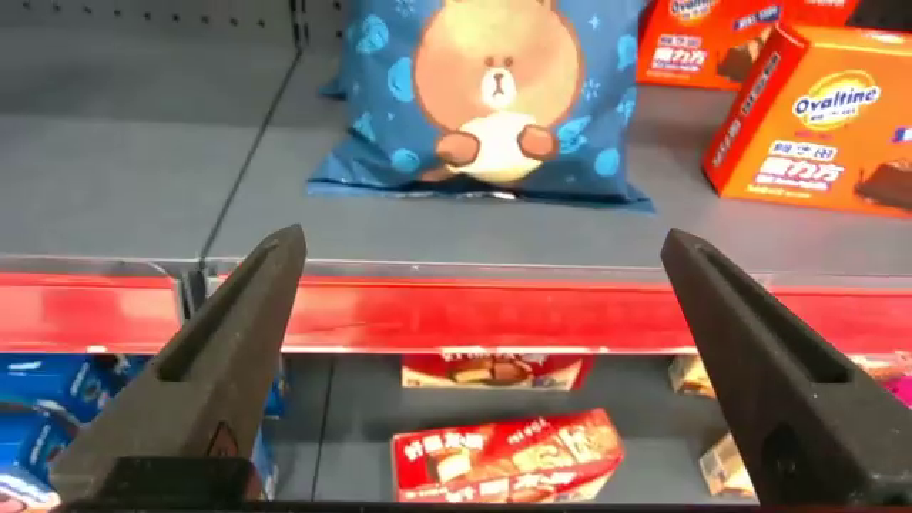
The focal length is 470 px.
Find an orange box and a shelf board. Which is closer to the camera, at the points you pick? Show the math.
Orange box: at (812, 143), depth ≈ 28.2 cm
Shelf board: at (670, 425), depth ≈ 64.0 cm
Compare the depths: 28.2 < 64.0
Answer: orange box
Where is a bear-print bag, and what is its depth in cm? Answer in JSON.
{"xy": [486, 86], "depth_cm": 23.8}
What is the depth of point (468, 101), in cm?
24.0
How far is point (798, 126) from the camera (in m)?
0.28
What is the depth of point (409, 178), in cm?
26.5
